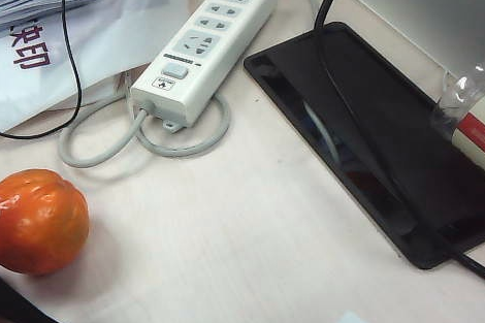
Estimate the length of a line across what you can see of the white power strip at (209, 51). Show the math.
Actual size: about 6.2 cm
Endpoints: (179, 29), (232, 68)
Apparent size = sqrt((232 - 179)^2 + (68 - 29)^2) = 66 px
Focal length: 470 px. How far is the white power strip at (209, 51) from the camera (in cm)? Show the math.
Distance from the camera = focal length * actual size / apparent size = 470 * 6.2 / 66 = 44.2 cm
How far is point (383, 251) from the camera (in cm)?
34.4
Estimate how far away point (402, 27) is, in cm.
45.7
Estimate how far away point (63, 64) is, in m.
0.449
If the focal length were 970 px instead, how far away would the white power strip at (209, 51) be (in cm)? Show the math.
Distance from the camera = focal length * actual size / apparent size = 970 * 6.2 / 66 = 91.1 cm
